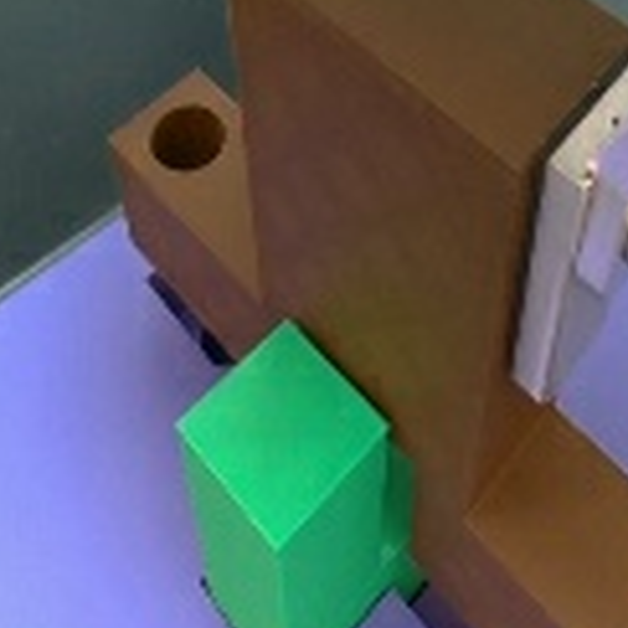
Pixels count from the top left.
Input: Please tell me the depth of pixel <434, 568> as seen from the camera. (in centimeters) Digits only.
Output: 17.6
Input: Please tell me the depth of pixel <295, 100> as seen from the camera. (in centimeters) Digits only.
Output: 13.4
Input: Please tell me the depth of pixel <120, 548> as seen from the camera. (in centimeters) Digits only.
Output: 20.6
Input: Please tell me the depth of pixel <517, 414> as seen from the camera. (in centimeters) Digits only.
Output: 15.0
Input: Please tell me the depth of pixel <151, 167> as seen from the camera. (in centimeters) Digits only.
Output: 20.6
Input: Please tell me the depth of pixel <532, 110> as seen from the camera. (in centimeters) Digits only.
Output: 10.6
